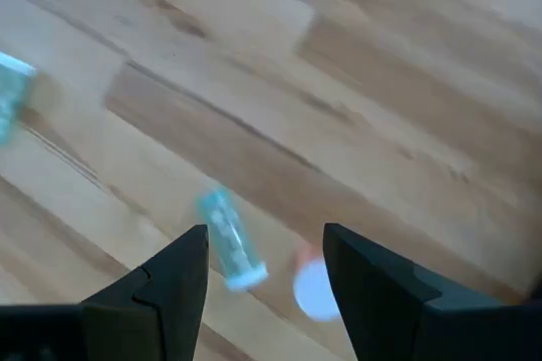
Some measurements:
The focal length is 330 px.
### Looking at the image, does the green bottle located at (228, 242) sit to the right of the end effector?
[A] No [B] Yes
[A]

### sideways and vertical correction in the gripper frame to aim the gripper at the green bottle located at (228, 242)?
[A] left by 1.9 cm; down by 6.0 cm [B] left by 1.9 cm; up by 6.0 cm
[A]

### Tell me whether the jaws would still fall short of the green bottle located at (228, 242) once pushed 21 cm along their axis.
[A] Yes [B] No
[B]

